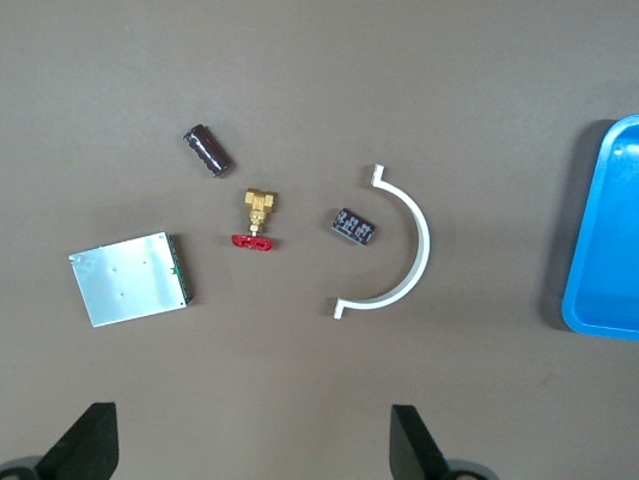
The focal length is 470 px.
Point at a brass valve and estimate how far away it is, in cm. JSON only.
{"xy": [259, 201], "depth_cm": 56.8}
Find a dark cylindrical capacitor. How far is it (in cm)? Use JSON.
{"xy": [200, 139], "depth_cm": 55.7}
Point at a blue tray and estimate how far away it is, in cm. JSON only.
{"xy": [612, 301], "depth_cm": 58.8}
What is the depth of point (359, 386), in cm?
63.3
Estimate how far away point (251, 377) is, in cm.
63.9
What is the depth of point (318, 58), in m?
0.553
